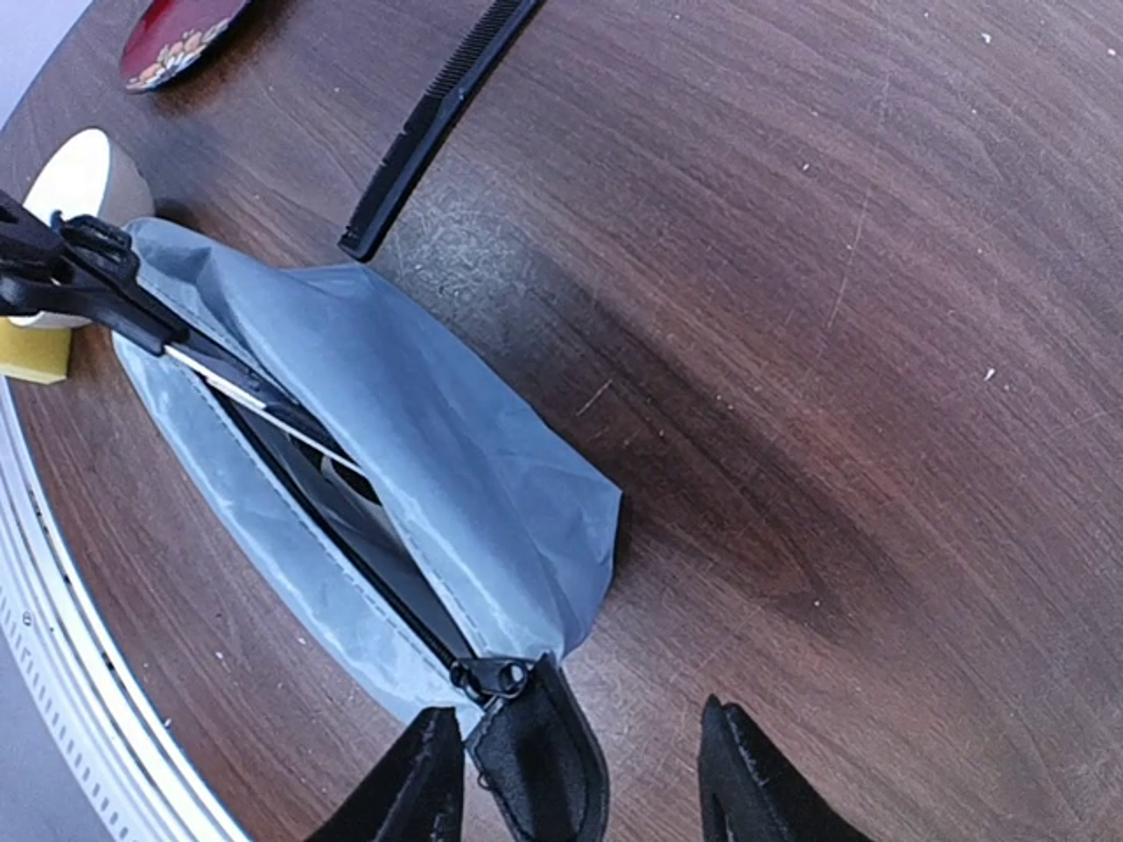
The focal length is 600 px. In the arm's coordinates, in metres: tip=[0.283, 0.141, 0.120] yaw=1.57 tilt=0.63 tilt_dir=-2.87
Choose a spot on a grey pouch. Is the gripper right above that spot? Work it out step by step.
Grey pouch: at (450, 570)
Where the gripper would land: (587, 723)
Gap right in the picture ≈ -0.029 m
Gap up in the picture ≈ 0.028 m
Picture right, in the arm's axes = (cos(yaw), sin(yaw)) = (cos(1.57), sin(1.57)) = (0.001, 1.000)
Picture up, in the arm's axes = (-sin(yaw), cos(yaw)) = (-1.000, 0.001)
Move = gap right × picture right + gap up × picture up = -0.029 × (0.001, 1.000) + 0.028 × (-1.000, 0.001) = (-0.028, -0.029) m
Goal = tip + move = (0.283, 0.141) + (-0.028, -0.029) = (0.255, 0.112) m
Distance to move = √((-0.028)² + (-0.029)²) = 0.040 m
Lined up (within 0.02 m)? 0.040 ≥ 0.02, so no
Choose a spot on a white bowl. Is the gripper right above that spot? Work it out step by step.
White bowl: at (88, 179)
Where the gripper would land: (587, 723)
Gap right in the picture ≈ -0.287 m
Gap up in the picture ≈ 0.220 m
Picture right, in the arm's axes = (cos(yaw), sin(yaw)) = (cos(1.57), sin(1.57)) = (0.001, 1.000)
Picture up, in the arm's axes = (-sin(yaw), cos(yaw)) = (-1.000, 0.001)
Move = gap right × picture right + gap up × picture up = -0.287 × (0.001, 1.000) + 0.220 × (-1.000, 0.001) = (-0.220, -0.287) m
Goal = tip + move = (0.283, 0.141) + (-0.220, -0.287) = (0.063, -0.146) m
Distance to move = √((-0.220)² + (-0.287)²) = 0.362 m
Lined up (within 0.02 m)? 0.362 ≥ 0.02, so no
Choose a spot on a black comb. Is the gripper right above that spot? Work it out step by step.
Black comb: at (462, 78)
Where the gripper would land: (587, 723)
Gap right in the picture ≈ -0.069 m
Gap up in the picture ≈ 0.241 m
Picture right, in the arm's axes = (cos(yaw), sin(yaw)) = (cos(1.57), sin(1.57)) = (0.001, 1.000)
Picture up, in the arm's axes = (-sin(yaw), cos(yaw)) = (-1.000, 0.001)
Move = gap right × picture right + gap up × picture up = -0.069 × (0.001, 1.000) + 0.241 × (-1.000, 0.001) = (-0.241, -0.069) m
Goal = tip + move = (0.283, 0.141) + (-0.241, -0.069) = (0.042, 0.072) m
Distance to move = √((-0.241)² + (-0.069)²) = 0.251 m
Lined up (within 0.02 m)? 0.251 ≥ 0.02, so no
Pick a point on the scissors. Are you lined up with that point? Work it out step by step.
Scissors: at (72, 267)
Where the gripper would land: (587, 723)
Gap right in the picture ≈ -0.130 m
Gap up in the picture ≈ 0.100 m
Picture right, in the arm's axes = (cos(yaw), sin(yaw)) = (cos(1.57), sin(1.57)) = (0.001, 1.000)
Picture up, in the arm's axes = (-sin(yaw), cos(yaw)) = (-1.000, 0.001)
Move = gap right × picture right + gap up × picture up = -0.130 × (0.001, 1.000) + 0.100 × (-1.000, 0.001) = (-0.100, -0.130) m
Goal = tip + move = (0.283, 0.141) + (-0.100, -0.130) = (0.183, 0.011) m
Distance to move = √((-0.100)² + (-0.130)²) = 0.164 m
Lined up (within 0.02 m)? 0.164 ≥ 0.02, so no
